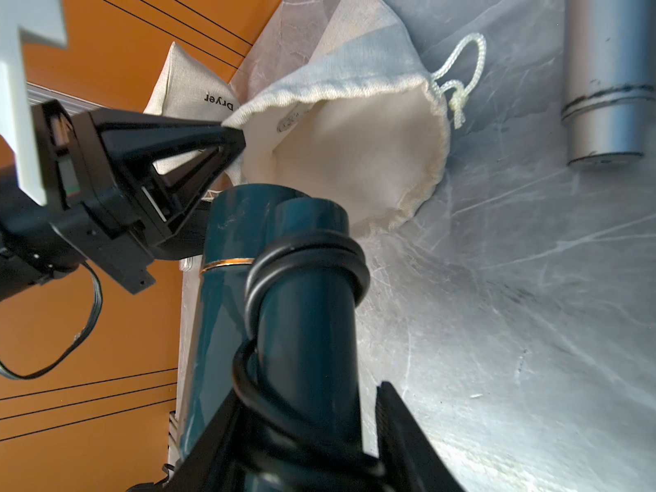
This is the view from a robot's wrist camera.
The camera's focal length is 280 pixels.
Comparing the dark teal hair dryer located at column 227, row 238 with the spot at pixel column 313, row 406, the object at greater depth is the dark teal hair dryer located at column 227, row 238.
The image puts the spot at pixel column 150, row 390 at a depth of 27.7 inches.
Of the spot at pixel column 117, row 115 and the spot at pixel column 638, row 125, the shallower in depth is the spot at pixel column 638, row 125.
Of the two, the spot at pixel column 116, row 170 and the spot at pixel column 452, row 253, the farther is the spot at pixel column 452, row 253.
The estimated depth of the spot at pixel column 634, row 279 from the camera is 5.3 inches.
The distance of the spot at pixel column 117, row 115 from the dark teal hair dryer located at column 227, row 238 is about 4.0 inches.
